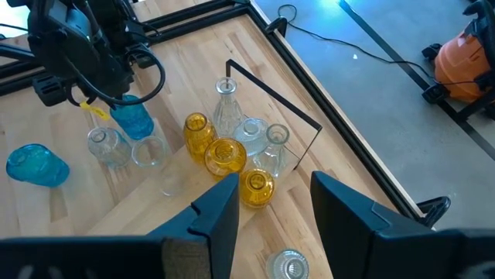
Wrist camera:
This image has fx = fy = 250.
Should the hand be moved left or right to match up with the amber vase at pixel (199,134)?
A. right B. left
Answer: B.
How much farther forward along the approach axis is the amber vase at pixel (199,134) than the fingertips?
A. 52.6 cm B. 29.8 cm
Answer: B.
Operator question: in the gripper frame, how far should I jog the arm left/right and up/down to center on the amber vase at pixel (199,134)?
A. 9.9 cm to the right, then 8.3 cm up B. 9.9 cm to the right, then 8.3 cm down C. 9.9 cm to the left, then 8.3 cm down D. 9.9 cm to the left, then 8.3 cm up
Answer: C.
